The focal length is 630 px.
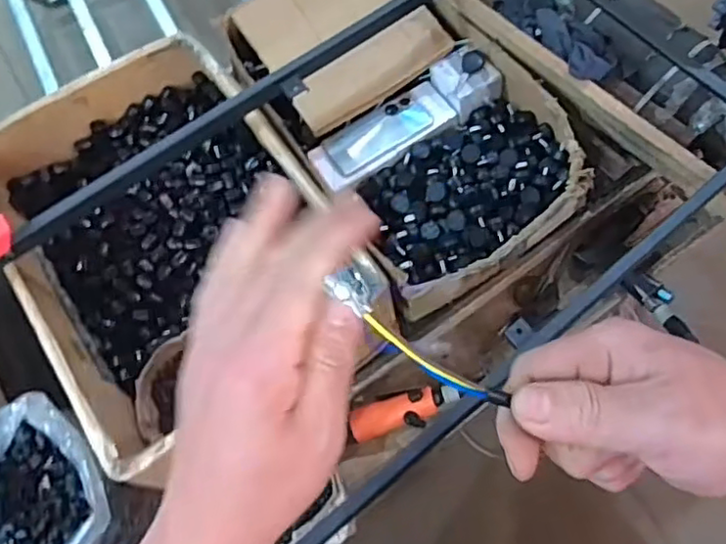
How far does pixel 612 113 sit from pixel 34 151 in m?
0.817

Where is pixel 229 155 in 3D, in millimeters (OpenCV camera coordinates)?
(-192, -176, 956)

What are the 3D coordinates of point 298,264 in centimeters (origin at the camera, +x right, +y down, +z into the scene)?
(-3.1, -0.5, 32.9)

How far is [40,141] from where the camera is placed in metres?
0.962

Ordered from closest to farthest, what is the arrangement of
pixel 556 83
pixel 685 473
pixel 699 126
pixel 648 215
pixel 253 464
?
pixel 685 473 → pixel 253 464 → pixel 699 126 → pixel 556 83 → pixel 648 215

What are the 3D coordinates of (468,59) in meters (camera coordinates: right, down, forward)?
(0.159, -0.323, 0.916)

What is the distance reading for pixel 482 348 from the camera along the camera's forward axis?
0.931m

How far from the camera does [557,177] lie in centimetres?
84.3

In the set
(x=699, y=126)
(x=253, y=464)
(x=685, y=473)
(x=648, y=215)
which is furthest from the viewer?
(x=648, y=215)

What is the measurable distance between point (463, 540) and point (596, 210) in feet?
2.675

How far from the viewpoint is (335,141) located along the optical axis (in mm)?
955

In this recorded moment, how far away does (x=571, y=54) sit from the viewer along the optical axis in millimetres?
814

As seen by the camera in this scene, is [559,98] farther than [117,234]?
No

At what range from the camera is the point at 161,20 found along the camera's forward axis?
210.2cm

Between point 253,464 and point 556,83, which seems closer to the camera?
point 253,464

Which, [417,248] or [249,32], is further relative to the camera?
[249,32]

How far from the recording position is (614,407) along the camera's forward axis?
276 mm

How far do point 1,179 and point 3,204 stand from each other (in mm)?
65

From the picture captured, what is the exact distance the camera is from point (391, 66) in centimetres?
94.8

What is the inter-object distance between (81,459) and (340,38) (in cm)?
58.2

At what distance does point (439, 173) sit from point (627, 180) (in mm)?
310

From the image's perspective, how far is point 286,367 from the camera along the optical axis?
315 mm

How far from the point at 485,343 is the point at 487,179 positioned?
0.794 ft
